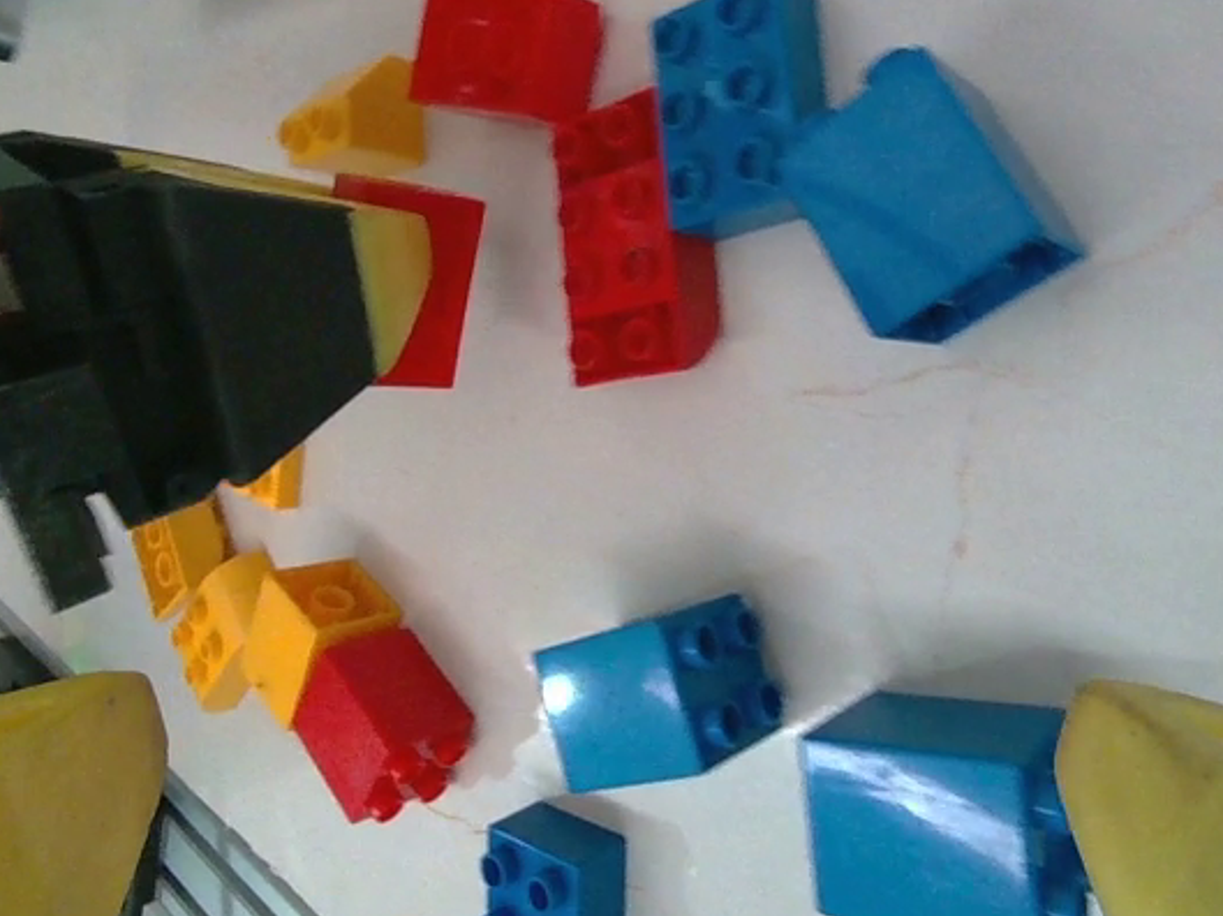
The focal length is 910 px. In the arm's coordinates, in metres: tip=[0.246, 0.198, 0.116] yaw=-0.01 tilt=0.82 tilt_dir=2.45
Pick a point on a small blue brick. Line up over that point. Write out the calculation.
Small blue brick: pixel (657, 697)
Where the gripper would land: (957, 577)
Error right in the image ≈ -0.050 m
Error up in the image ≈ -0.026 m
Image right, in the arm's axes = (cos(yaw), sin(yaw)) = (cos(-0.01), sin(-0.01)) = (1.000, -0.010)
Image up, in the arm's axes = (-sin(yaw), cos(yaw)) = (0.010, 1.000)
Move = error right × image right + error up × image up = -0.050 × (1.000, -0.010) + (-0.026) × (0.010, 1.000) = (-0.050, -0.025) m
Goal = tip + move = (0.246, 0.198) + (-0.050, -0.025) = (0.196, 0.173) m
Length of the move = √((-0.050)² + (-0.025)²) = 0.056 m
Lined up to begin with (within 0.02 m)? 0.056 ≥ 0.02, so no
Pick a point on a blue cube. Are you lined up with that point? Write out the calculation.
Blue cube: pixel (939, 833)
Where the gripper would land: (957, 577)
Error right in the image ≈ 0.007 m
Error up in the image ≈ -0.036 m
Image right, in the arm's axes = (cos(yaw), sin(yaw)) = (cos(-0.01), sin(-0.01)) = (1.000, -0.010)
Image up, in the arm's axes = (-sin(yaw), cos(yaw)) = (0.010, 1.000)
Move = error right × image right + error up × image up = 0.007 × (1.000, -0.010) + (-0.036) × (0.010, 1.000) = (0.007, -0.036) m
Goal = tip + move = (0.246, 0.198) + (0.007, -0.036) = (0.253, 0.162) m
Length of the move = √(0.007² + (-0.036)²) = 0.037 m
Lined up (within 0.02 m)? 0.037 ≥ 0.02, so no
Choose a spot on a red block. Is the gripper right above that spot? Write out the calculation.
Red block: pixel (507, 47)
Where the gripper would land: (957, 577)
Error right in the image ≈ -0.102 m
Error up in the image ≈ 0.121 m
Image right, in the arm's axes = (cos(yaw), sin(yaw)) = (cos(-0.01), sin(-0.01)) = (1.000, -0.010)
Image up, in the arm's axes = (-sin(yaw), cos(yaw)) = (0.010, 1.000)
Move = error right × image right + error up × image up = -0.102 × (1.000, -0.010) + 0.121 × (0.010, 1.000) = (-0.101, 0.122) m
Goal = tip + move = (0.246, 0.198) + (-0.101, 0.122) = (0.145, 0.320) m
Length of the move = √((-0.101)² + 0.122²) = 0.158 m
Lined up (within 0.02 m)? 0.158 ≥ 0.02, so no
